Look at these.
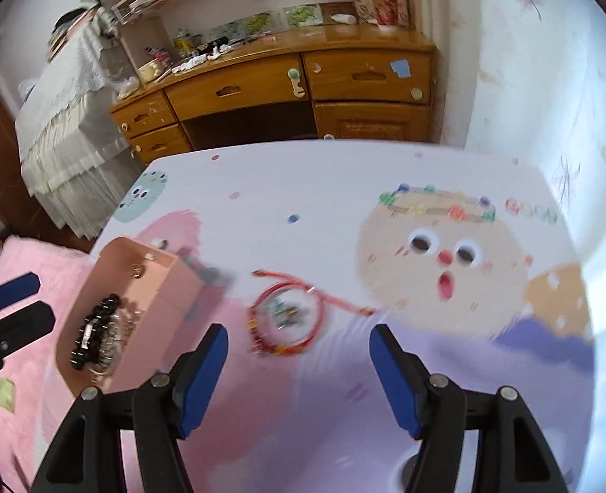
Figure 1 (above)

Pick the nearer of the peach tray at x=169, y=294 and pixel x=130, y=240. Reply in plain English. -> Pretty sure it's the peach tray at x=169, y=294.
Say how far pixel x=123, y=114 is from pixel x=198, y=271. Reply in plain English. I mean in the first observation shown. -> I get 99.0 cm.
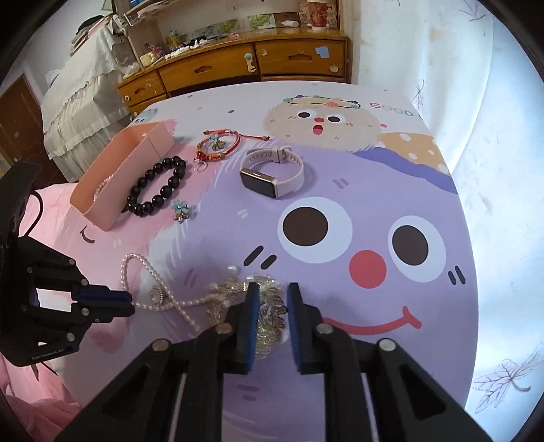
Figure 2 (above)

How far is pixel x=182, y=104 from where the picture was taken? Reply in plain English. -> I'd say 37.8 cm.
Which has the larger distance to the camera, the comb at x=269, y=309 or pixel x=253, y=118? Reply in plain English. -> That would be pixel x=253, y=118.
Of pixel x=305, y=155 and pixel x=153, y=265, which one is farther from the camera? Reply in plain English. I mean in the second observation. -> Pixel x=305, y=155, I'd say.
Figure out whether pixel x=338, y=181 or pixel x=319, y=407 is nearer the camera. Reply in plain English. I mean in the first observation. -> Pixel x=319, y=407 is closer to the camera.
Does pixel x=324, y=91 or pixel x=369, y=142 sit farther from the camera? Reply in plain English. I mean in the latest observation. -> Pixel x=324, y=91.
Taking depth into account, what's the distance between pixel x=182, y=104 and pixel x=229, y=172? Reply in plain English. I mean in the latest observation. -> Close to 31.3 cm.
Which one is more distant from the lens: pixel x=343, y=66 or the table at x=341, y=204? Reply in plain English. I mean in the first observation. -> My answer is pixel x=343, y=66.
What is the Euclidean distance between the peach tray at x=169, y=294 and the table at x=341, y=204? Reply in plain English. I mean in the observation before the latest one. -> I get 18.9 cm.
